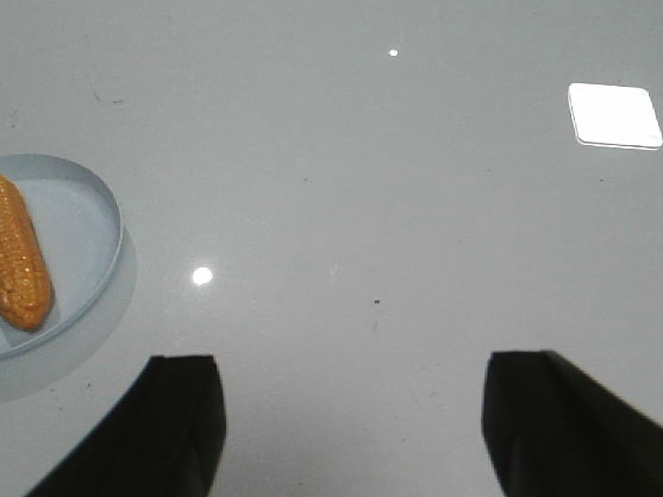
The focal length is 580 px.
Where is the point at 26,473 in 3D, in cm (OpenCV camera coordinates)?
(-18.9, 14.0, 37.2)

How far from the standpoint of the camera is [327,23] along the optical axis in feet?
2.059

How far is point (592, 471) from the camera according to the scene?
83 mm

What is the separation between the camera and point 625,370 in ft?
1.364

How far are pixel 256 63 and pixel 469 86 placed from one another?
0.701ft

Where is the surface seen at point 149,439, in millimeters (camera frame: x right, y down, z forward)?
(-27, 29, 89)

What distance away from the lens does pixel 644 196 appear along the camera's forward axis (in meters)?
0.503

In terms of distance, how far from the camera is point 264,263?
45.8 cm

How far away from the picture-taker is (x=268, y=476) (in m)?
0.372

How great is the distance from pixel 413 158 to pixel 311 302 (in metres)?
0.171

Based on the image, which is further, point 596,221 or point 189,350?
point 596,221

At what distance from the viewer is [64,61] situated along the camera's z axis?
1.917 feet

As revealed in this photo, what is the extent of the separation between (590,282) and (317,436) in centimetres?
24.2

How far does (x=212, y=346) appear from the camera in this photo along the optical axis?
420 millimetres

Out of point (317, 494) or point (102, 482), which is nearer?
point (102, 482)

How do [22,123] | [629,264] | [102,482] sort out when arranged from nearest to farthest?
[102,482] < [629,264] < [22,123]

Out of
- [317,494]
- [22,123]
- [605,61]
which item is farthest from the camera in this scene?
[605,61]

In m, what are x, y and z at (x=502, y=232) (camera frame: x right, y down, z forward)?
(0.141, -0.013, 0.480)

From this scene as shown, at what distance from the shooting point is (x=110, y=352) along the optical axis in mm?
417

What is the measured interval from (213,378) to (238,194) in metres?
0.397

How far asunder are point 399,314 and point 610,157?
0.841 ft

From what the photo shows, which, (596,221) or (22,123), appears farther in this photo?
(22,123)

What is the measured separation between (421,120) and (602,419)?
0.487m
